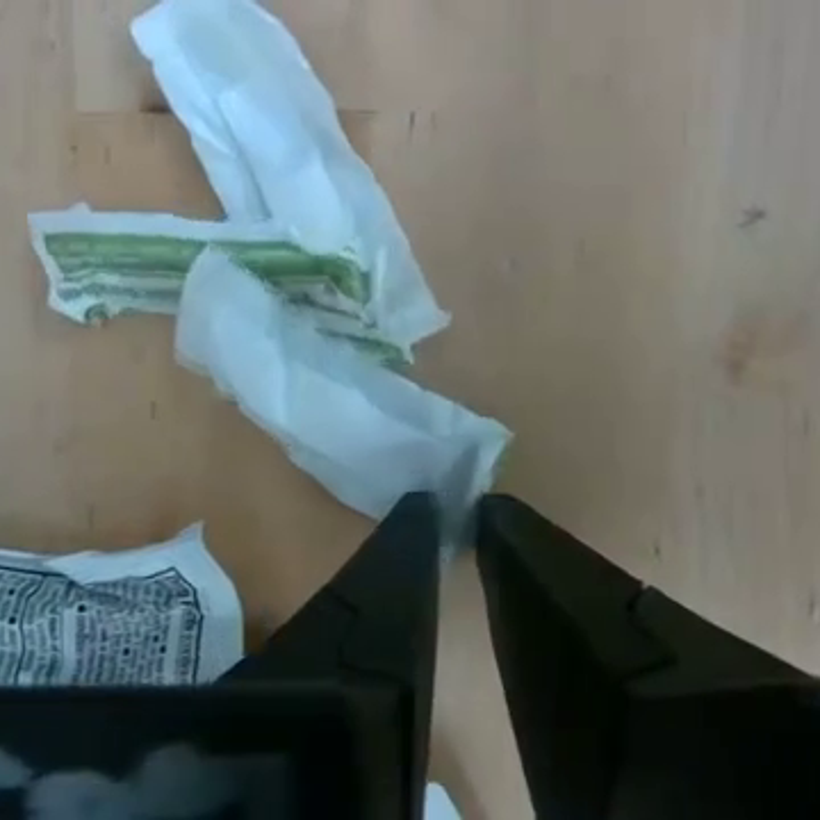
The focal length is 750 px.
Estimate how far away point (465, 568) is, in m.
0.11
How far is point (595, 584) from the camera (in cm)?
7.5
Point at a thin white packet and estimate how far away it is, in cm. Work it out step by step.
Position in the image: (290, 178)
Endpoints: (226, 208), (347, 140)
Size in pixels = √((347 − 226)² + (208 − 140)²) = 139 px
True size ≈ 1.9 cm
Distance = focal length × true size / size in pixels = 750 × 1.9 / 139 = 10.3 cm
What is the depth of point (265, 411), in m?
0.10
